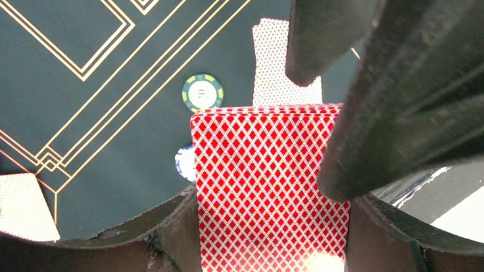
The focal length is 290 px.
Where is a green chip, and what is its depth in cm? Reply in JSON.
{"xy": [203, 91], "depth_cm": 28.3}
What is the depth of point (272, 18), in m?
0.273
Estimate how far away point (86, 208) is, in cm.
32.1
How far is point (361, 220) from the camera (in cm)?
10.7
